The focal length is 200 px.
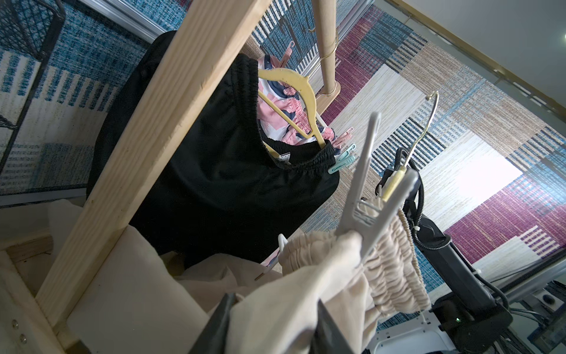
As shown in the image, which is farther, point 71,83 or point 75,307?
point 71,83

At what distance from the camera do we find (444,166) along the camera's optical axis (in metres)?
0.69

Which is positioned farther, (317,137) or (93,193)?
(317,137)

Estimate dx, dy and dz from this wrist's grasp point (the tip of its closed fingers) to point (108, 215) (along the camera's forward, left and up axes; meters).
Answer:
(0.098, 0.161, 0.010)

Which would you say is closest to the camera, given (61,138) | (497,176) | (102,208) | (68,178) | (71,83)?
(102,208)

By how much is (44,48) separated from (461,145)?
1045 millimetres

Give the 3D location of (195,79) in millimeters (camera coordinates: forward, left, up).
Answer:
(152, 60, 66)

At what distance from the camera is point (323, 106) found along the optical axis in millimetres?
602

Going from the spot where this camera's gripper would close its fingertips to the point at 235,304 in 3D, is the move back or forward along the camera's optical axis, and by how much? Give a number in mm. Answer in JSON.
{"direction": "back", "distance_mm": 20}

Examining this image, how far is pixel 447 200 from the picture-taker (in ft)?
2.27

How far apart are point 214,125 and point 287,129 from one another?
247 millimetres

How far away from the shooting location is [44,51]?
288mm

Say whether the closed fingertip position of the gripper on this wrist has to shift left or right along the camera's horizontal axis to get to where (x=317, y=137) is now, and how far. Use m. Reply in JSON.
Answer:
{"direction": "right", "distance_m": 0.082}

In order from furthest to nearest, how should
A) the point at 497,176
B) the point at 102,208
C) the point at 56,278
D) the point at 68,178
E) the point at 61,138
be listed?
the point at 497,176 → the point at 68,178 → the point at 61,138 → the point at 56,278 → the point at 102,208

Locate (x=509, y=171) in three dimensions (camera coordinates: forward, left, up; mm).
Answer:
(634, -755, 1)

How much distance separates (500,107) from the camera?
24.85 inches

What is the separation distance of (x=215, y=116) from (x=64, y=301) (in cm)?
28.8

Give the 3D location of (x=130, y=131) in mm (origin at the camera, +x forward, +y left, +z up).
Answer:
(177, 128, 34)

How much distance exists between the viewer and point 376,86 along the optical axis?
748 mm

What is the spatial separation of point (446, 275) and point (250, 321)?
57.3 centimetres

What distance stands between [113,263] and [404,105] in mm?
882

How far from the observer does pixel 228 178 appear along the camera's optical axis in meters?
0.36

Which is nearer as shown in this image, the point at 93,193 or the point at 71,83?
the point at 93,193

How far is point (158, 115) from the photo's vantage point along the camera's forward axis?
165 millimetres

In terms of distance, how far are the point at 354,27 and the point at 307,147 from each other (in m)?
0.66

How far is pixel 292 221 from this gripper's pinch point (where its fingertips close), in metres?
0.36

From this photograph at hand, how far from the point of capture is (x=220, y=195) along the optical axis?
363 mm
